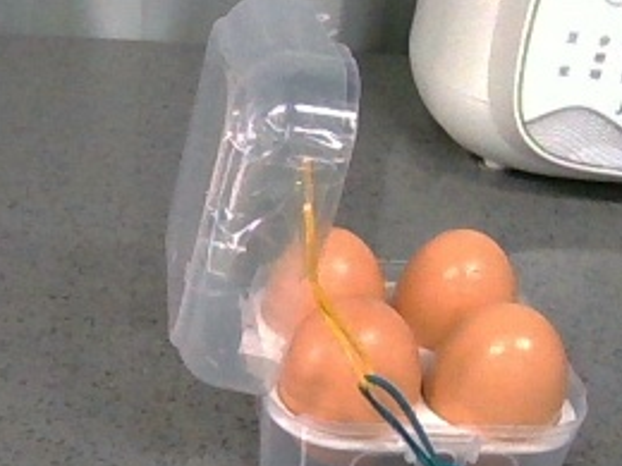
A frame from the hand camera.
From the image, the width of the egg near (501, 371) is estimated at 1.5 inches.
